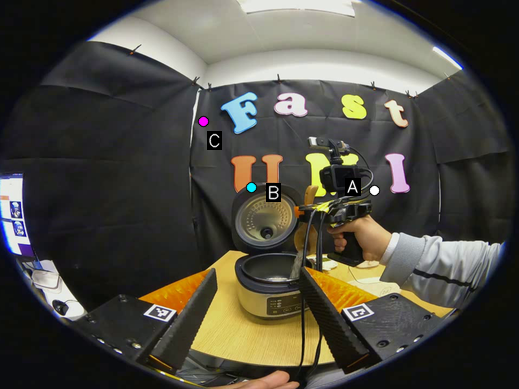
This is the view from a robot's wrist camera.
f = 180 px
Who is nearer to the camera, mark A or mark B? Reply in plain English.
Of the two, mark A and mark B, the one nearest the camera is mark B.
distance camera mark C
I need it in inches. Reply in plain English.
The distance between the lens and mark C is 40.1 inches.
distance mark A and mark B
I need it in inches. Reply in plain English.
From mark A to mark B it is 31.3 inches.
